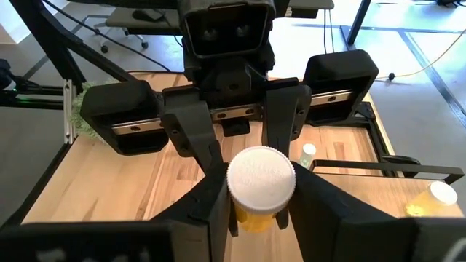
* **breadth of the white cap (meters):** 0.025
